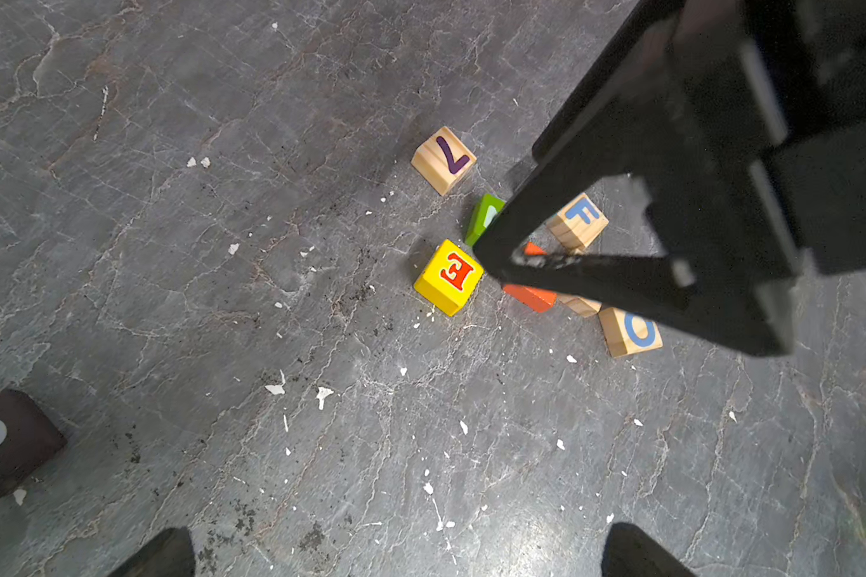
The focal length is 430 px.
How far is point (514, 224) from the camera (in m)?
0.123
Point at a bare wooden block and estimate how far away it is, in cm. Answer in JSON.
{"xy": [575, 225], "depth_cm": 28.3}
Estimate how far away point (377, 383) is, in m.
0.234
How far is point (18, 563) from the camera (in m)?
0.175
